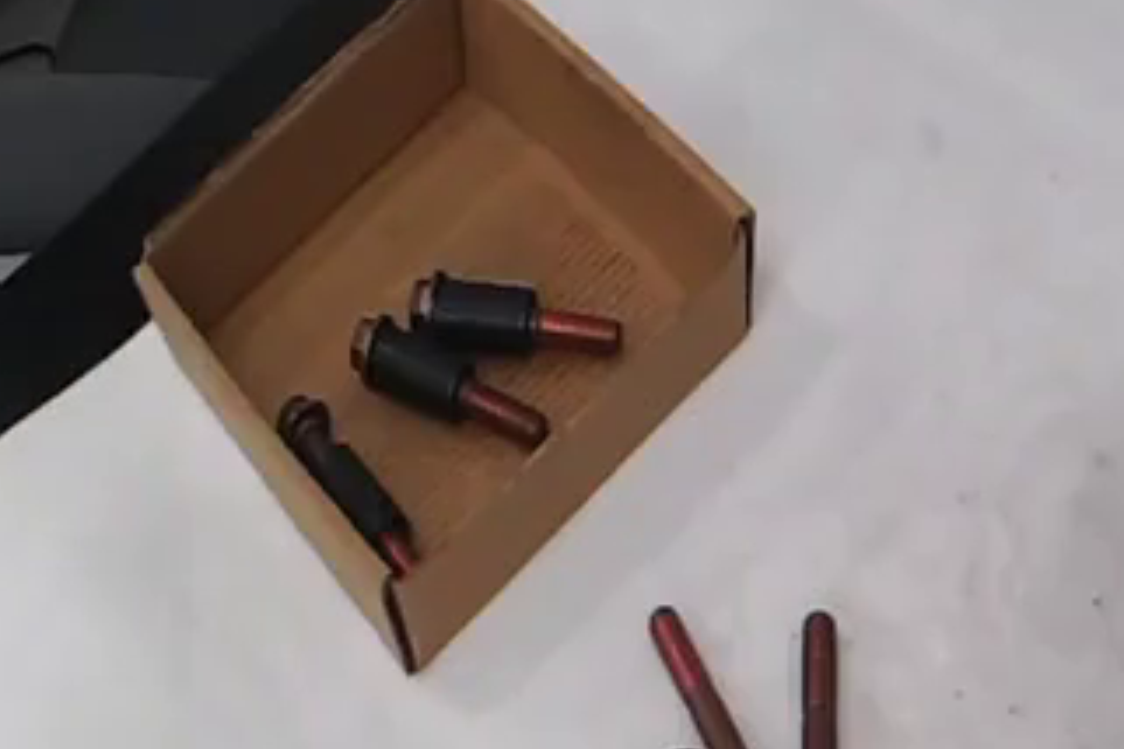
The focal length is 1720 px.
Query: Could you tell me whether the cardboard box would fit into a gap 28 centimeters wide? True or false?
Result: True
